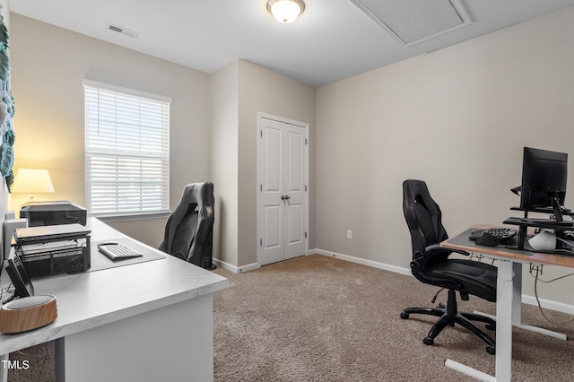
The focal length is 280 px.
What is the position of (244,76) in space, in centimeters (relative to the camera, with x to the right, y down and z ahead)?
(-56, -149, 367)

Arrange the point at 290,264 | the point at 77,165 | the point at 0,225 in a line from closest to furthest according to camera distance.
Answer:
1. the point at 0,225
2. the point at 77,165
3. the point at 290,264

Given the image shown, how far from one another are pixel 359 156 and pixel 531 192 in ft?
8.37

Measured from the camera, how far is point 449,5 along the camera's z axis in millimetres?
2461

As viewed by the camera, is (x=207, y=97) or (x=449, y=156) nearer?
(x=449, y=156)

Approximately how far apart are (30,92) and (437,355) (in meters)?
4.17

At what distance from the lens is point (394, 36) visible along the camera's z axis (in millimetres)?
2973

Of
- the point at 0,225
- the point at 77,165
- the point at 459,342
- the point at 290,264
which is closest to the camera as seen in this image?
the point at 0,225

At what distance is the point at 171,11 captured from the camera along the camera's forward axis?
2.61 m

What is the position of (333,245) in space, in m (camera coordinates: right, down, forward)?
(0.73, 0.86, 4.45)

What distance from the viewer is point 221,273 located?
3607 millimetres

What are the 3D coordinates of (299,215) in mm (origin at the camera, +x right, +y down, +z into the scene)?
(192, 391, 4461)

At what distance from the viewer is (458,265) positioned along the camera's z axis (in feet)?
7.11

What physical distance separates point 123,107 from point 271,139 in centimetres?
187

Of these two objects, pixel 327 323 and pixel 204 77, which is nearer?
pixel 327 323

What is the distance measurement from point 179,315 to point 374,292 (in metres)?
2.46

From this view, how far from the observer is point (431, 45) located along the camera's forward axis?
3.21 m

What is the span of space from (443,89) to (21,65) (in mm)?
4427

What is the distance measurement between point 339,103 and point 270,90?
3.61ft

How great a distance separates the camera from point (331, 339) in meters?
2.05

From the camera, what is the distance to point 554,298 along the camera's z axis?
2.60 metres

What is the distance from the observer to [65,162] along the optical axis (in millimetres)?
2977
